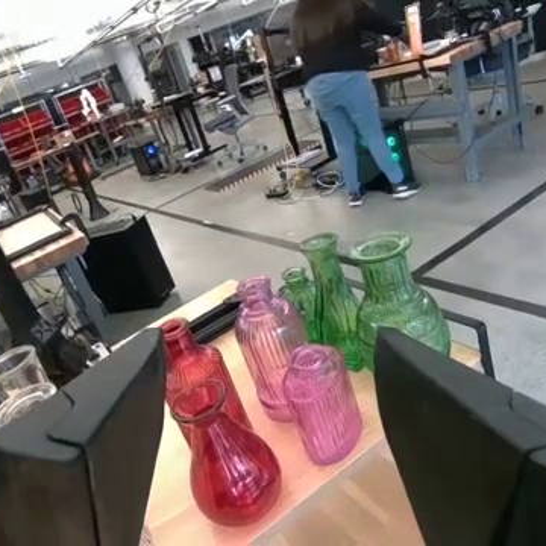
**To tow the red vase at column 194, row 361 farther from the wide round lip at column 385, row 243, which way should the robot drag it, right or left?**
Left

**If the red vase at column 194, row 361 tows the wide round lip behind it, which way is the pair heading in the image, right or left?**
Left

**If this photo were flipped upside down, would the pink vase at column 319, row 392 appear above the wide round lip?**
Yes

